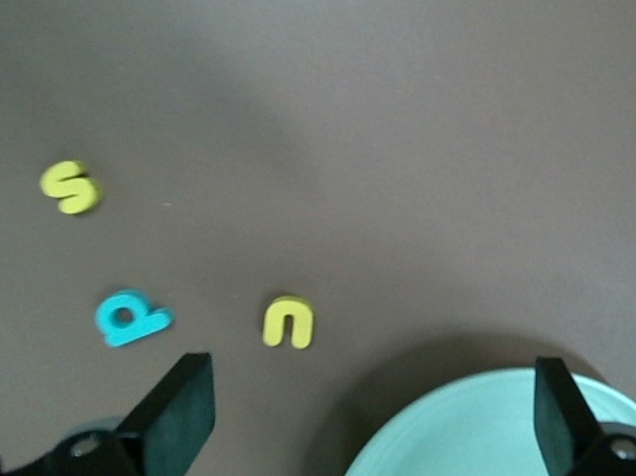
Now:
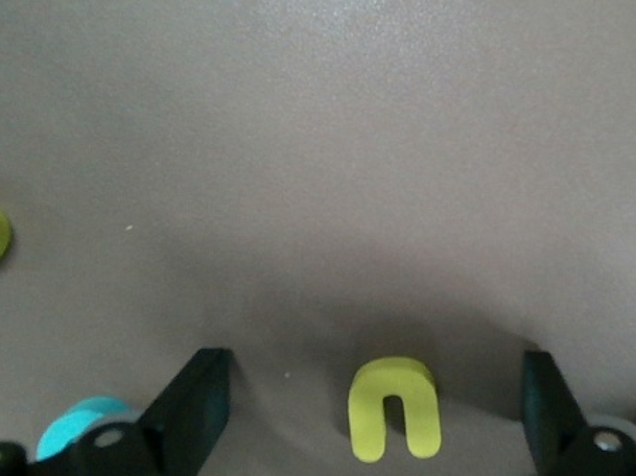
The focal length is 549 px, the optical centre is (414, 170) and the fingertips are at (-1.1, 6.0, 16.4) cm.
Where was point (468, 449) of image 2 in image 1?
[323, 349]
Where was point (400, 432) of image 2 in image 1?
[289, 334]
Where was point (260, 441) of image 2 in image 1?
[213, 333]
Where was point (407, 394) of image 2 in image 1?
[297, 315]
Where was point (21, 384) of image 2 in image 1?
[92, 276]
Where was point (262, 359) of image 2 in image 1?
[223, 288]
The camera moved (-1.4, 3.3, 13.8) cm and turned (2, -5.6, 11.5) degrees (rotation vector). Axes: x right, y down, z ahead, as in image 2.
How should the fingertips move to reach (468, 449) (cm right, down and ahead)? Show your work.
Same point in image 1: (323, 349)
Lens distortion: small
Without the rotation = (323, 349) rotated by (-2, 5.6, -11.5) degrees = (416, 378)
Shift in y = 378 − 449 = -71 px
Pixels from centre = 378 − 170 = 208 px
Depth = (focal length × move down − pixels from centre × move ahead) ÷ shift = (549 × 3.3 − 208 × 13.8) ÷ (-71) = (1811.7 − 2870.4) ÷ (-71) = -1058.7 ÷ (-71) = 14.9 cm
Right of the camera = (x − centre x) × depth ÷ focal length = (468 − 414) × 14.9 ÷ 549 = 1.5 cm
Down from the camera = (y − centre y) × depth ÷ focal length = (449 − 170) × 14.9 ÷ 549 = 7.6 cm
From the fingertips = (right, down, depth) − fingertips = (1.5, 7.6, 14.9) − (-1.1, 6.0, 16.4) = (2.6, 1.6, -1.5) cm
Between the fingers? maybe
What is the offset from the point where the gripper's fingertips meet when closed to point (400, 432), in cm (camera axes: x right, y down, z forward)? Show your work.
Same point in image 1: (289, 334)
Lens distortion: small
Without the rotation = (289, 334) rotated by (-2, 5.6, -11.5) degrees = (380, 369)
Shift in y = 369 − 432 = -63 px
Pixels from centre = 369 − 170 = 199 px
Depth = (focal length × move down − pixels from centre × move ahead) ÷ shift = (549 × 3.3 − 199 × 13.8) ÷ (-63) = (1811.7 − 2746.2) ÷ (-63) = -934.5 ÷ (-63) = 14.8 cm
Right of the camera = (x − centre x) × depth ÷ focal length = (400 − 414) × 14.8 ÷ 549 = -0.4 cm
Down from the camera = (y − centre y) × depth ÷ focal length = (432 − 170) × 14.8 ÷ 549 = 7.1 cm
From the fingertips = (right, down, depth) − fingertips = (-0.4, 7.1, 14.8) − (-1.1, 6.0, 16.4) = (0.7, 1.1, -1.6) cm
Between the fingers? maybe
